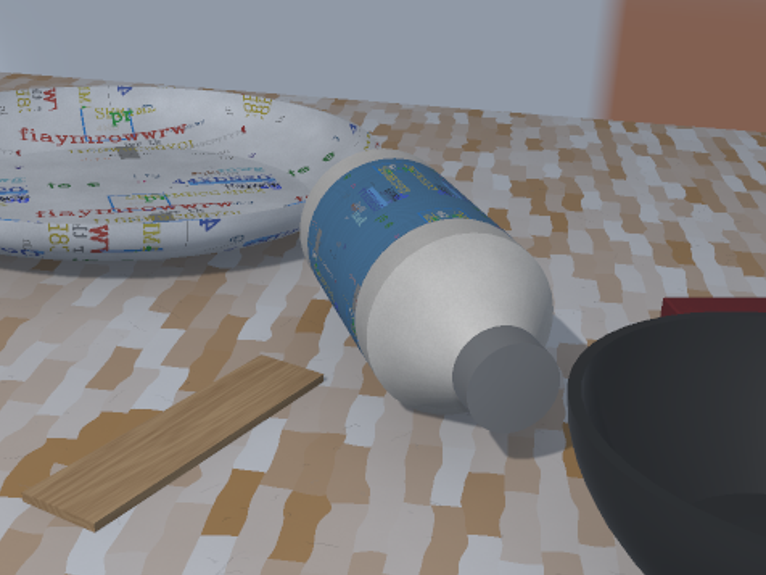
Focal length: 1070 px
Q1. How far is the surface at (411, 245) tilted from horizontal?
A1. 32 deg

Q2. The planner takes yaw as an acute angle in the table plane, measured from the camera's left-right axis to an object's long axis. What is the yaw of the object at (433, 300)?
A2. 74 deg

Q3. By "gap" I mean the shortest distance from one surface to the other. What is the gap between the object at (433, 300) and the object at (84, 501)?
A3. 16 mm

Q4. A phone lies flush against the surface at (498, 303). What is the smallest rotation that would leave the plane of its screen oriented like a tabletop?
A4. 35 deg

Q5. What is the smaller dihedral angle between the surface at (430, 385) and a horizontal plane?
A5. 63 deg

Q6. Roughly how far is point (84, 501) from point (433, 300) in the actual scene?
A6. 119 mm

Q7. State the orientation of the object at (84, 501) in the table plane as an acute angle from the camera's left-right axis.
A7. 59 deg

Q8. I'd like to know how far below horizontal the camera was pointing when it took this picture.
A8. 22 deg

